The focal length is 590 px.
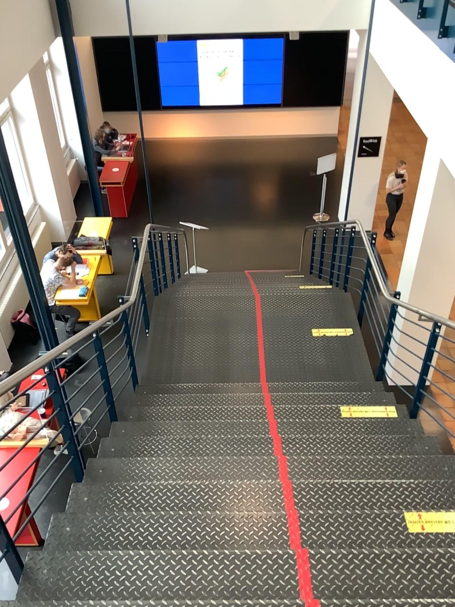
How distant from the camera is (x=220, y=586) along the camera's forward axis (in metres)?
2.19

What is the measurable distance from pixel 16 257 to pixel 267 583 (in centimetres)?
183

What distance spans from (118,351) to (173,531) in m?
2.00

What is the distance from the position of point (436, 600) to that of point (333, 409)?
86.1 inches

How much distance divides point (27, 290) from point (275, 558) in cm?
168

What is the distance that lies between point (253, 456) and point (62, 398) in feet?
3.76

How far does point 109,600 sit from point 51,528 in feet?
2.05

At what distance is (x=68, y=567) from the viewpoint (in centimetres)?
234

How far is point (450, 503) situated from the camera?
114 inches

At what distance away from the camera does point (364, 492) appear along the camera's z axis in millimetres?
2965

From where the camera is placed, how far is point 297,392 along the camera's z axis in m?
4.61

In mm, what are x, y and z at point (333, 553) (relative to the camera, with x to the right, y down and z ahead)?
(436, 1026, 2391)

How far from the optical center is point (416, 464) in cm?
336

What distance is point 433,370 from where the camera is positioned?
397 cm

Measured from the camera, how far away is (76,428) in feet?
10.9

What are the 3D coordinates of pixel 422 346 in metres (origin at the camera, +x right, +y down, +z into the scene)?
(1.35, 0.30, 4.06)

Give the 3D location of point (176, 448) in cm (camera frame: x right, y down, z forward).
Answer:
(-31, 89, 356)

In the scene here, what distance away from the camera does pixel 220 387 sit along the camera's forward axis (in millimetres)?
4812
